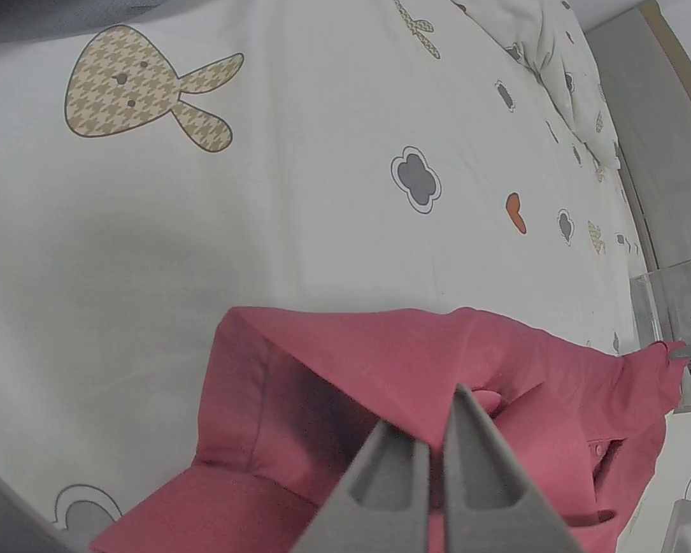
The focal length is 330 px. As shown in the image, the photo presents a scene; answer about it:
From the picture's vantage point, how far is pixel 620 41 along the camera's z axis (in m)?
0.751

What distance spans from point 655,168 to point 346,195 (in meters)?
1.173

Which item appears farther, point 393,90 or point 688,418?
point 688,418

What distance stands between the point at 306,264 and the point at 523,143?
338 mm

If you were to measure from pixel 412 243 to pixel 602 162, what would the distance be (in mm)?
725

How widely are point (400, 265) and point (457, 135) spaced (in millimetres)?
146

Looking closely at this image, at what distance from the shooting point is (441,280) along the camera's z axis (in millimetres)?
210

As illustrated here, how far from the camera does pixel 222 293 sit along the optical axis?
0.133 metres

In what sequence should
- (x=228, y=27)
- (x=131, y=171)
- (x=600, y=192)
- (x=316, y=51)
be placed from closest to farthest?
(x=131, y=171), (x=228, y=27), (x=316, y=51), (x=600, y=192)

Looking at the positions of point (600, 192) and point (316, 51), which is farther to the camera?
point (600, 192)

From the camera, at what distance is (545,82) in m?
0.456

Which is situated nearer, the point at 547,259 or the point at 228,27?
the point at 228,27

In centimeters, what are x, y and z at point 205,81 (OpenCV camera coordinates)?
(-7.2, -8.8, 14.0)

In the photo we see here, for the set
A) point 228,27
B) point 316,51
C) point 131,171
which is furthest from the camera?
point 316,51

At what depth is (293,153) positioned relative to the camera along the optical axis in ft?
0.530

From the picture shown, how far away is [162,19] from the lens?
0.419ft

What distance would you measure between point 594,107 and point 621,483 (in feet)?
2.154

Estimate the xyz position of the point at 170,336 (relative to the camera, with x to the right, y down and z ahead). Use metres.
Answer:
(-0.065, 0.023, 0.121)

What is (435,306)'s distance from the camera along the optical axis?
202mm

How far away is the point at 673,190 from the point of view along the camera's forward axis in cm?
68.8

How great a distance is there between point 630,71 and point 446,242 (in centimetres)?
128.0

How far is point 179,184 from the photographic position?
0.428 feet

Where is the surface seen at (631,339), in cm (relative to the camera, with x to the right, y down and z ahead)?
(51.8, 14.6, 47.5)
